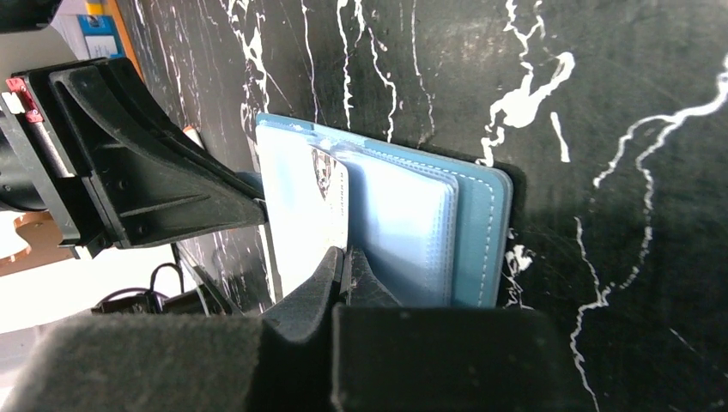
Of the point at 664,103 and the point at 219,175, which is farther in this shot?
the point at 219,175

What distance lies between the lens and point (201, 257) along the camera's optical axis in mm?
550

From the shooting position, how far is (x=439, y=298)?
117 millimetres

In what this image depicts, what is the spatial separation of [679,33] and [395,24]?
0.240 ft

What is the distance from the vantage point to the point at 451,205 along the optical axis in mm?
105

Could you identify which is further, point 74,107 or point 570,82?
point 74,107

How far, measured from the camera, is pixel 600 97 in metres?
0.074

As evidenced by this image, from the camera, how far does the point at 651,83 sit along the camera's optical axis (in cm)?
6.7

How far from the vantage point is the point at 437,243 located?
0.366ft

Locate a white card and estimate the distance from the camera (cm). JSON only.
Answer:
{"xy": [330, 206], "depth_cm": 15.2}

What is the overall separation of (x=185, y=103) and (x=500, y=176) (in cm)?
36.4

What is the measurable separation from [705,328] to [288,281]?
7.33 inches

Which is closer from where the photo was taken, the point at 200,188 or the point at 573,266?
the point at 573,266

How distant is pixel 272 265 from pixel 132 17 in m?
0.454

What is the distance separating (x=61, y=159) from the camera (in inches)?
7.22

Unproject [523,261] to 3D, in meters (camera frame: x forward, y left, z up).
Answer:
(0.098, -0.042, -0.014)

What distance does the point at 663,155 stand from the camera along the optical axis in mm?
68

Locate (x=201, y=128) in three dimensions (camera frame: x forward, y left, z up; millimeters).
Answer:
(346, 153, 76)
